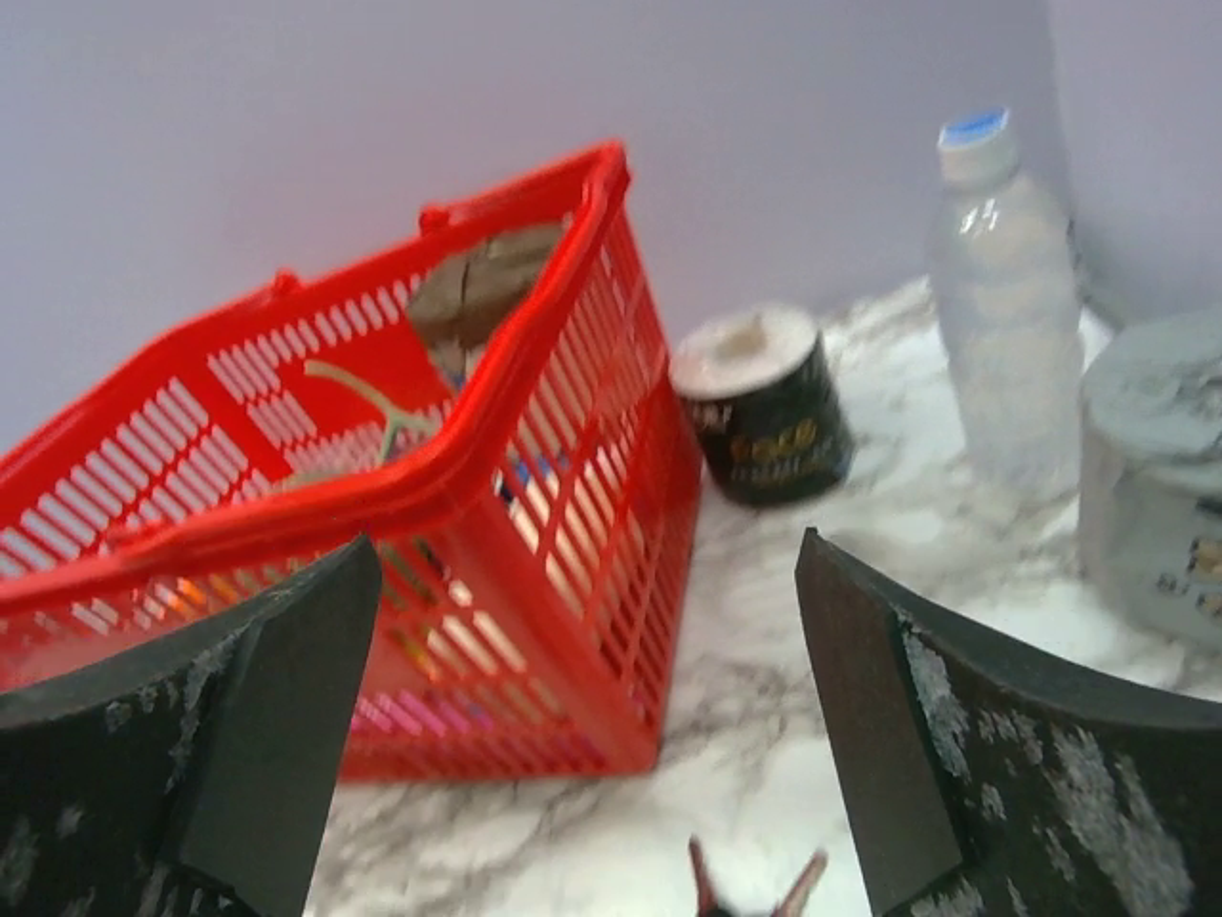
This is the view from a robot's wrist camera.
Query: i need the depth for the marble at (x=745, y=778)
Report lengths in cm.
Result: I'd say 36.4 cm.
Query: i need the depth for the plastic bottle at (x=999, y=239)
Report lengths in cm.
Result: I'd say 33.7 cm.
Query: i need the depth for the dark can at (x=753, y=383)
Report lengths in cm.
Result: I'd say 43.9 cm.
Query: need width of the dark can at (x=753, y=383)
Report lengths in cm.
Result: I'd say 8.9 cm.
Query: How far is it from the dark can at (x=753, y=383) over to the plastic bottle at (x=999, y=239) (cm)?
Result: About 14.9 cm, straight-line.
